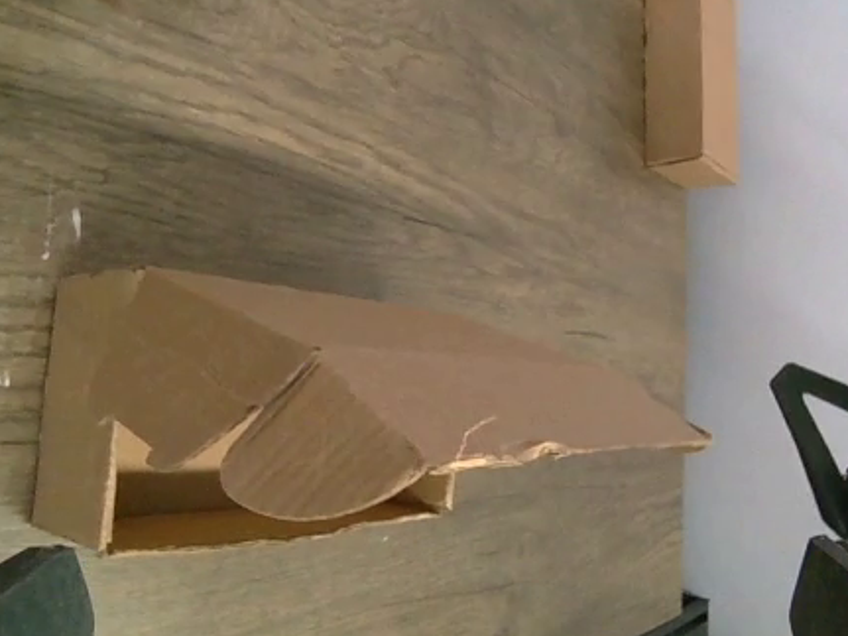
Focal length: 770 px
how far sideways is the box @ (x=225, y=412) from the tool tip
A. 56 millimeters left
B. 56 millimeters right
A.
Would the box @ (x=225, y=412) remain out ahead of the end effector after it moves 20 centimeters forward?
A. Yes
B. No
B.
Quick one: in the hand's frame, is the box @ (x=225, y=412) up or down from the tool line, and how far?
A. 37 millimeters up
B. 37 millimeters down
B.
